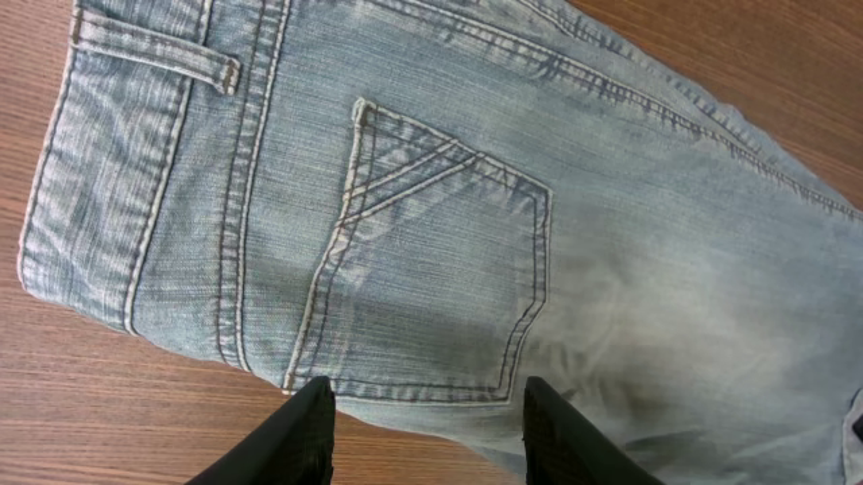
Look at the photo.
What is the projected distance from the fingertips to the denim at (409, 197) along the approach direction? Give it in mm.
Roughly 130 millimeters ahead of the tips.
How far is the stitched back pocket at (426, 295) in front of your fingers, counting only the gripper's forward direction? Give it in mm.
119 millimeters.
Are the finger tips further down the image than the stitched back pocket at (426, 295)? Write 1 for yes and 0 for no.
1.
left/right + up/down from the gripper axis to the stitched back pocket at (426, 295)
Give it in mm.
Move the gripper 3 millimeters to the left and 50 millimeters down.
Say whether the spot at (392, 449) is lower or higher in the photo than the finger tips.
The spot at (392, 449) is lower in the photo.
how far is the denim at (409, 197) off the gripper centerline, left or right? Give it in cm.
It comes to 1.1 centimeters to the left.
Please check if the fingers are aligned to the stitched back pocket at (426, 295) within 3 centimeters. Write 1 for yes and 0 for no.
0
